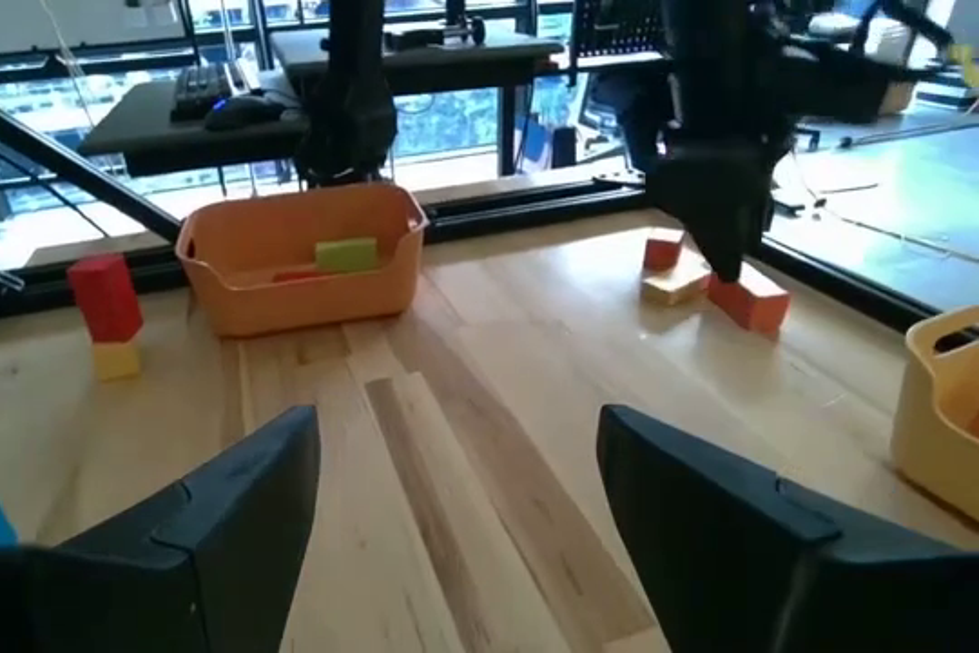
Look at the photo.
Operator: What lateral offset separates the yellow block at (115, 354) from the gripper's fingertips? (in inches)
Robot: 9.4 inches left
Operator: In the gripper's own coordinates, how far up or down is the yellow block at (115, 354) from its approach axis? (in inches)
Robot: 4.8 inches down
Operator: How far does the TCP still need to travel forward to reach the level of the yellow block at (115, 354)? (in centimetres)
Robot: 31.8 centimetres
